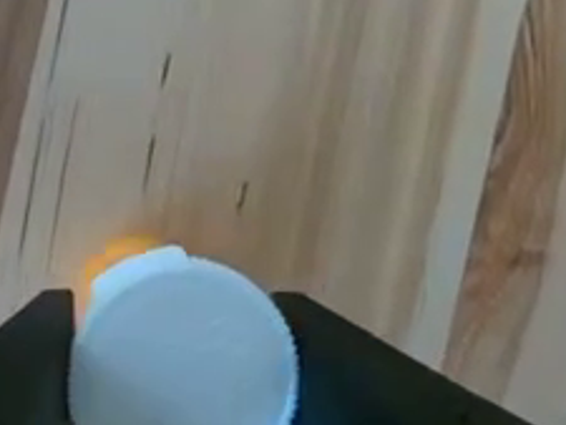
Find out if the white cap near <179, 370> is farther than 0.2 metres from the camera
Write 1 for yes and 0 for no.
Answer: 0
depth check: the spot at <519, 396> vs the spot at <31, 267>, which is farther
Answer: The spot at <519, 396>.
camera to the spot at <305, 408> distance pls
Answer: 0.093 metres.
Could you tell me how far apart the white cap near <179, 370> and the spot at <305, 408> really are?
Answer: 0.015 metres.
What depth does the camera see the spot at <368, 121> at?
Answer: 0.163 metres.
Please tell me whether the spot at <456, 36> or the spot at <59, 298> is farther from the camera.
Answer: The spot at <456, 36>.
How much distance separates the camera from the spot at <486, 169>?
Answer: 0.171 metres.
